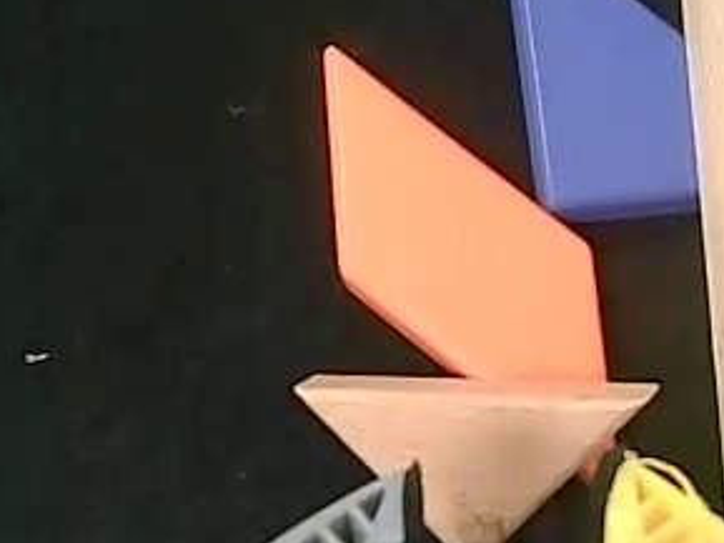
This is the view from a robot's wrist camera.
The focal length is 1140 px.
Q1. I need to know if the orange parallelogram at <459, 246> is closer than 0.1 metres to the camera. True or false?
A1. False.

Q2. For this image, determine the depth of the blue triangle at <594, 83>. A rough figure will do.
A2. About 0.16 metres.

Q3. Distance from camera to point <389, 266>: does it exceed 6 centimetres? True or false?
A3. True.

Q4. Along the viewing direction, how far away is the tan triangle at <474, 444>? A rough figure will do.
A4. About 0.14 metres.

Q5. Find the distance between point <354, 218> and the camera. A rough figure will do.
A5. About 0.16 metres.

